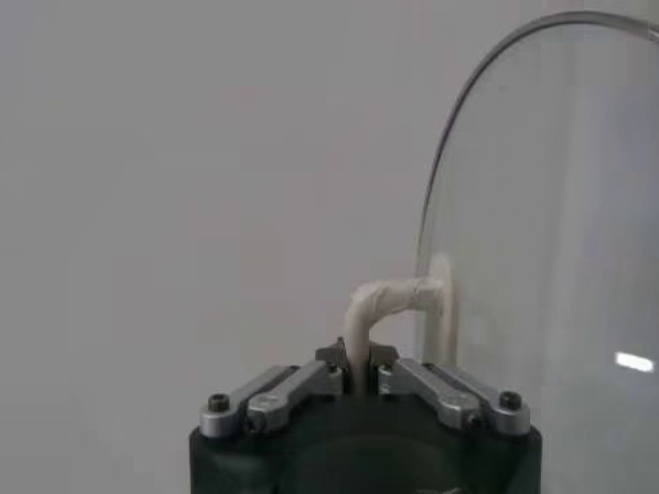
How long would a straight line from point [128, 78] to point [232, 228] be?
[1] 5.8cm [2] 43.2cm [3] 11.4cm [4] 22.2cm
4
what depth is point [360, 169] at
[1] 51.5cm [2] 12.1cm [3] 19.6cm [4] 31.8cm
1
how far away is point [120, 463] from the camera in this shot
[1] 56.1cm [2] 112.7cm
1
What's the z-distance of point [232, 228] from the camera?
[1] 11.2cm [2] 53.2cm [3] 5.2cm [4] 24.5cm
2
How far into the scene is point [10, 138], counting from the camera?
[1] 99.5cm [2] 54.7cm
2
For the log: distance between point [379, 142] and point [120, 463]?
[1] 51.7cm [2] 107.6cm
1
